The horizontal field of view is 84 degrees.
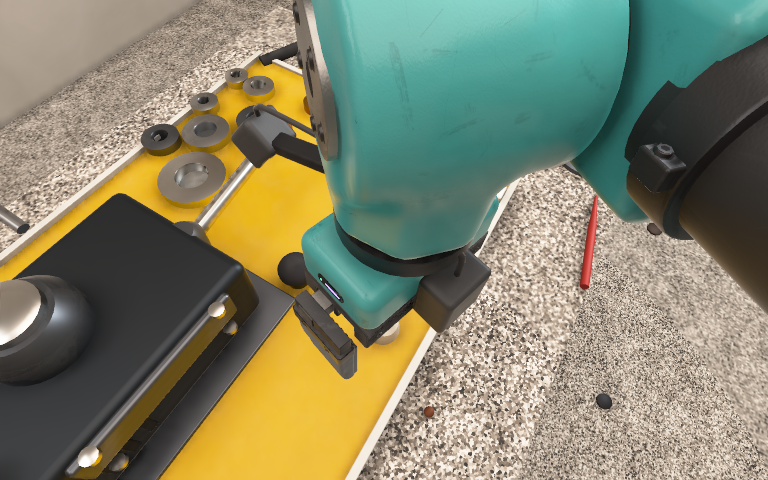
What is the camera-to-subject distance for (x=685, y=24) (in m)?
0.101

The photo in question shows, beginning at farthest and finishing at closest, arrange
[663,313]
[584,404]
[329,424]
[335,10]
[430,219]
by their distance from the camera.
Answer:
[663,313] → [584,404] → [329,424] → [430,219] → [335,10]

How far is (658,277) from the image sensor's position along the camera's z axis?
1.623 m

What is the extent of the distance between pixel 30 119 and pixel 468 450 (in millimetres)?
2267

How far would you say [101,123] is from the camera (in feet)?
6.207

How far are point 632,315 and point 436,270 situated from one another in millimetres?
1623

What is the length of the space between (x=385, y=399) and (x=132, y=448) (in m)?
0.323

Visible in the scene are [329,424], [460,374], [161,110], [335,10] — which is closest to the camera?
[335,10]

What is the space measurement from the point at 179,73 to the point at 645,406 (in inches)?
94.43

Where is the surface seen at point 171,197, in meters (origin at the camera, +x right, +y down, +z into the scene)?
(-0.372, -0.074, 0.747)

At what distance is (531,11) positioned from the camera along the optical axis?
9.7 centimetres

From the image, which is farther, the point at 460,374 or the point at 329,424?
the point at 460,374

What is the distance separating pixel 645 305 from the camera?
155.8 cm

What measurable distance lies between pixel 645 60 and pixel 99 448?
56.4cm

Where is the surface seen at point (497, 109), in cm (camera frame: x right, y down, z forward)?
(2.8, -3.2, 10.5)

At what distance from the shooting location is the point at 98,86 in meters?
2.015

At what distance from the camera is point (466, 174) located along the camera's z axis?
0.123 m

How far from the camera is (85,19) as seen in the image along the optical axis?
1939mm

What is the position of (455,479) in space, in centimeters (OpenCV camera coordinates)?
(10.1, 33.7, 60.0)

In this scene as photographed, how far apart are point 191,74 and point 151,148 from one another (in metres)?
0.310

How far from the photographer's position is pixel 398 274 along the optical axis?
0.189 m

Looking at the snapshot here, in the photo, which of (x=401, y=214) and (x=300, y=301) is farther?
(x=300, y=301)

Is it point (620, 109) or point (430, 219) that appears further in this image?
point (430, 219)
